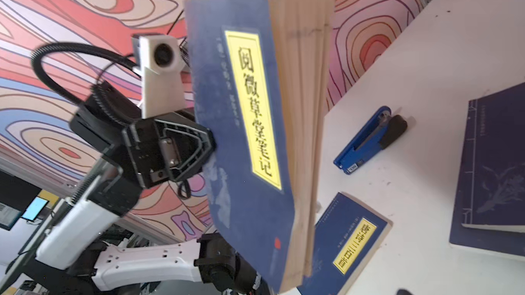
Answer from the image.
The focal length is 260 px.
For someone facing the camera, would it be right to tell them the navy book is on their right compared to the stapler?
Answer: Yes.
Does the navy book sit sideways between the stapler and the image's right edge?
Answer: No.
